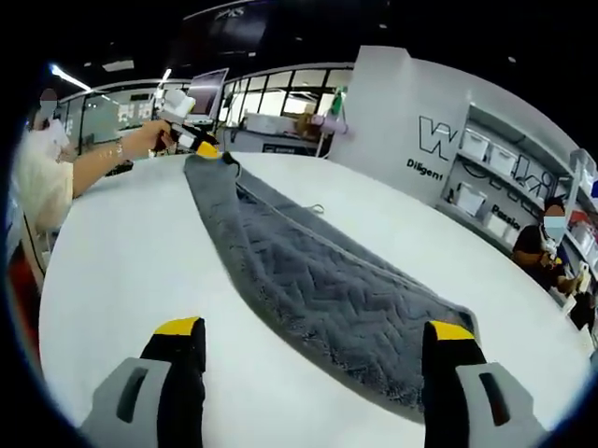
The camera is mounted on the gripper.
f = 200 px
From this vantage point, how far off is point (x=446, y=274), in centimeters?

29 centimeters

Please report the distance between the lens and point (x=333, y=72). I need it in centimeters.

299 centimeters

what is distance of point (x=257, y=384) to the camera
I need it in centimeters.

10 centimeters

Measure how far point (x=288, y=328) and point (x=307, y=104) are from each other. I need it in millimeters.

4490 millimeters

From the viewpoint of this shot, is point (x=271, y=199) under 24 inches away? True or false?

True

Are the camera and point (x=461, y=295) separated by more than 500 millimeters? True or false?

False

